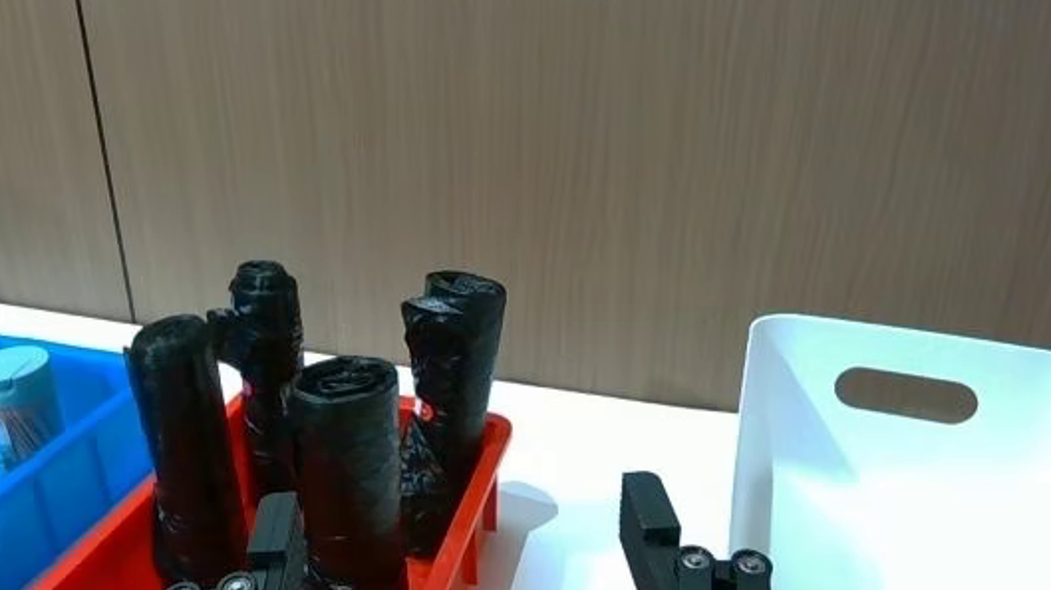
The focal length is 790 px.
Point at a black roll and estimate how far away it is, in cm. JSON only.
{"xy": [197, 529], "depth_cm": 39.2}
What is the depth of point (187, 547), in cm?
39.4
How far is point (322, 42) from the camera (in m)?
0.60
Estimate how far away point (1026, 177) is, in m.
0.49
